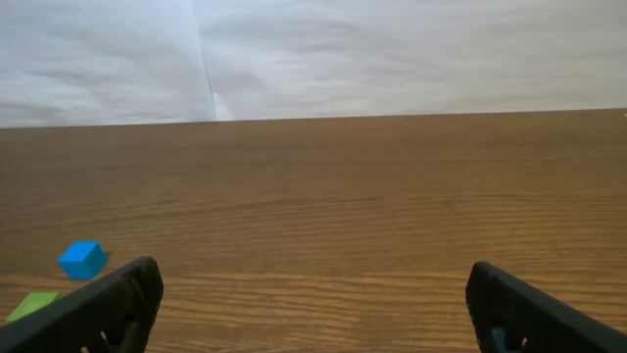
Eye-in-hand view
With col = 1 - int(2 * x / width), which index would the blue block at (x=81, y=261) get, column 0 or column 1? Column 1.
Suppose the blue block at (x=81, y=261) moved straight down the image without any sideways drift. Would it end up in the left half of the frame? Yes.
